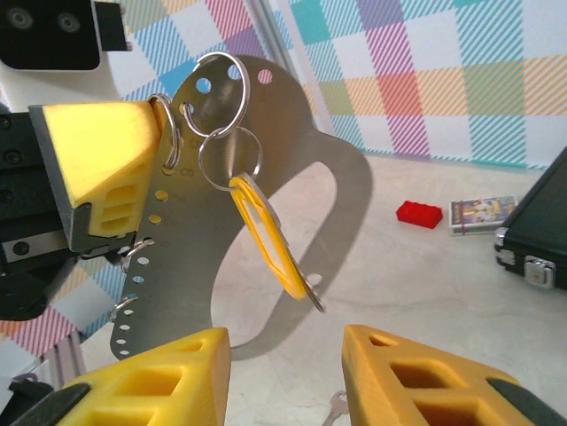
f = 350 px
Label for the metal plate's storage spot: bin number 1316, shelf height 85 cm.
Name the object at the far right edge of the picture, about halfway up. It is a black case with silver metal latches.
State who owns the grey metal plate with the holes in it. Can't tell from the photo.
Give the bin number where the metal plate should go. The metal plate should go in bin number 1316.
Longest visible extent of the small red block at pixel column 418, row 214 (centimeters)? 6.8 cm
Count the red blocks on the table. One.
